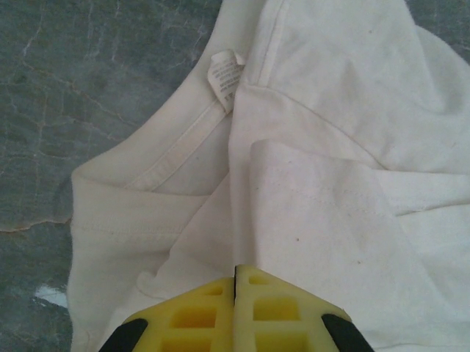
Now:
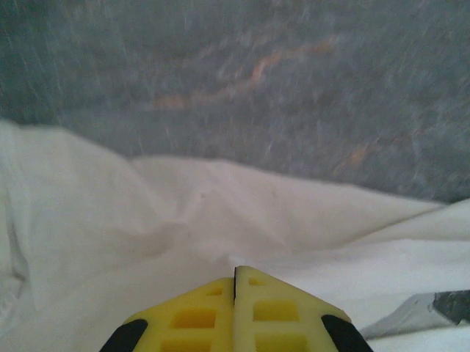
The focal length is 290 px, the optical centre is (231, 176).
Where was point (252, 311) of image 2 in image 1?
on the gripper
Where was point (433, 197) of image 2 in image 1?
out of view
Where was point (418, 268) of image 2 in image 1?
out of view
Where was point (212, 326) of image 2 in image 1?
on the gripper
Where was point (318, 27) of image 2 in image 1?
out of view
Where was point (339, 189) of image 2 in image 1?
out of view
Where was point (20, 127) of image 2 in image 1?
out of view
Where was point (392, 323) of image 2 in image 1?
out of view
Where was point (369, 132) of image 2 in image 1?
out of view
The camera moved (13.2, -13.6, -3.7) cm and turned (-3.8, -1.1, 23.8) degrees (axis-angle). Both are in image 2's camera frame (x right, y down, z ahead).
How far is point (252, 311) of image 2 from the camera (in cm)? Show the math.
In image 1: it moves with the camera, so can't triangulate
Estimated depth: about 6.4 cm
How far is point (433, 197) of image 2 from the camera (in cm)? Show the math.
In image 1: out of view, so can't triangulate
Estimated depth: about 26.6 cm
